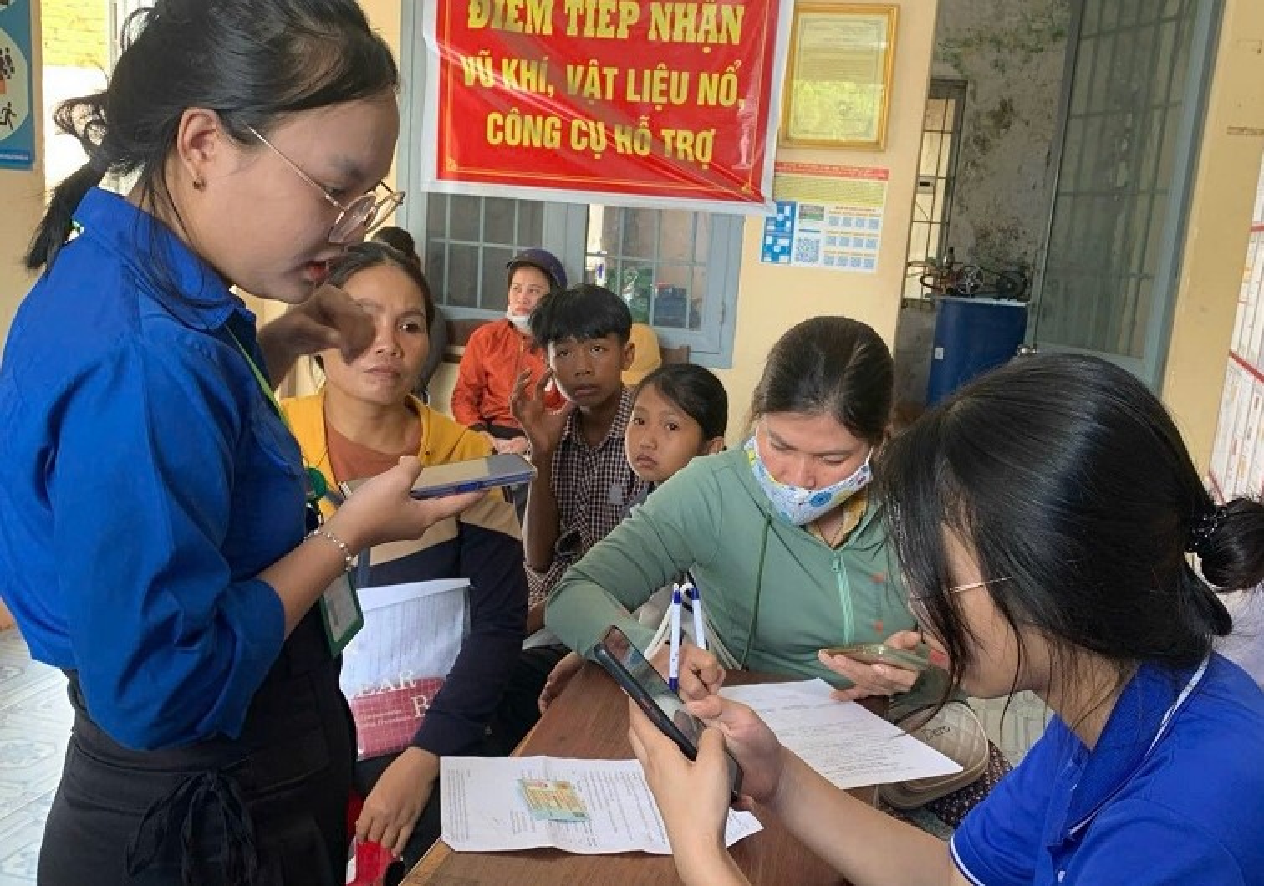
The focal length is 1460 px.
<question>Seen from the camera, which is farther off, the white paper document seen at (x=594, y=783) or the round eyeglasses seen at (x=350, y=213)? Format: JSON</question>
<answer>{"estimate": "white paper document"}</answer>
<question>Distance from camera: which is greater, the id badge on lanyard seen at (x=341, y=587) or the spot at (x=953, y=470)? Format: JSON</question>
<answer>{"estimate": "id badge on lanyard seen at (x=341, y=587)"}</answer>
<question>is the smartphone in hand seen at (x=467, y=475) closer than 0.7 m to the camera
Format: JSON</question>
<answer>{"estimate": false}</answer>
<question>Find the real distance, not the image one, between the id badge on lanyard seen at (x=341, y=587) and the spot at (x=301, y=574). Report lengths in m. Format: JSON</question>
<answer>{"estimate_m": 0.17}</answer>
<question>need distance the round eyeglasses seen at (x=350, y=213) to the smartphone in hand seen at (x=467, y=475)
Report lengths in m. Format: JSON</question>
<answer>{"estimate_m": 0.32}</answer>
